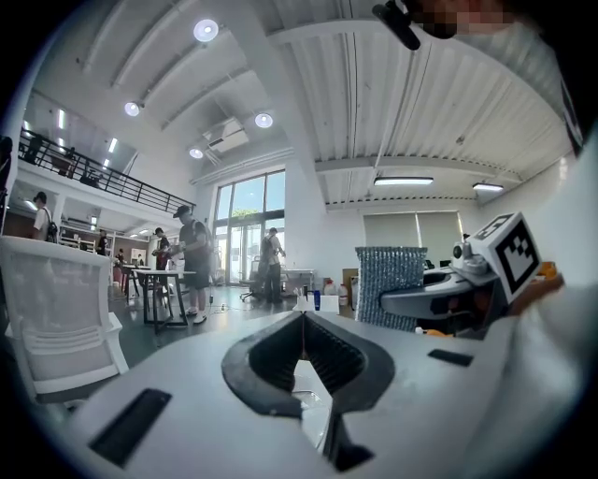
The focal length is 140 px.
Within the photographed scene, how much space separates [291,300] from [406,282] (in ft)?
11.462

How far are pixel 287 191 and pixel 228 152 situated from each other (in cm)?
309.2

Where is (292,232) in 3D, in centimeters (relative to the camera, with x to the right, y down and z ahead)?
(-21.2, -24.1, 410.3)

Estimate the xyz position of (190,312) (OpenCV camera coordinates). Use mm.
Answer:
(-1789, 1161, 1802)

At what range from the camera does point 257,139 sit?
4352 mm

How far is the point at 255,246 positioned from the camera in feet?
15.469

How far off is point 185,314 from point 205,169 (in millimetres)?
5844

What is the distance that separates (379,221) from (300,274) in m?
2.763

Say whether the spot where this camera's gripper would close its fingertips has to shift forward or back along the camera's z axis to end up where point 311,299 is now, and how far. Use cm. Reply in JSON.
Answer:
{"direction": "forward", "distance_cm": 130.5}

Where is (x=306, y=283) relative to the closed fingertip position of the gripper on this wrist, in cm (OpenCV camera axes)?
(17.1, 106.7, 352.0)

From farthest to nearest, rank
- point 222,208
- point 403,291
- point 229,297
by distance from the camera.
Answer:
point 222,208 > point 229,297 > point 403,291

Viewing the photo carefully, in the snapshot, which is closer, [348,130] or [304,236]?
[348,130]

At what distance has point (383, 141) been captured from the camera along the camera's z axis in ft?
5.364

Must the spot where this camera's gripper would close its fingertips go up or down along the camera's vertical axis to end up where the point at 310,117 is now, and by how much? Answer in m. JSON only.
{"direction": "up", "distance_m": 1.612}

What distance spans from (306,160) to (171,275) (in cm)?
248.6

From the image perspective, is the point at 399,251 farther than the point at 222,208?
No

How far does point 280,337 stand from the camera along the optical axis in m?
0.078

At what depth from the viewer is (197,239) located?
181.2 centimetres

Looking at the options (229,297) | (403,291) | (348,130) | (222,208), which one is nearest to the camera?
(403,291)

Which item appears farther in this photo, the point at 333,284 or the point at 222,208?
the point at 222,208

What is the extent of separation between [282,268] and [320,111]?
3.586 meters

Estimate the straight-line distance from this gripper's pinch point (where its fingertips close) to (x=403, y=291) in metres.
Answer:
0.106

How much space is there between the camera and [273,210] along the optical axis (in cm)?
468.1

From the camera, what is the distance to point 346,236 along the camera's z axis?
3822 millimetres

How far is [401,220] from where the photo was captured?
3664 millimetres

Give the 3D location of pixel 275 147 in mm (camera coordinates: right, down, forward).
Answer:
(-847, -3171, 4229)

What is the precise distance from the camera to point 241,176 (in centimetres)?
500.1
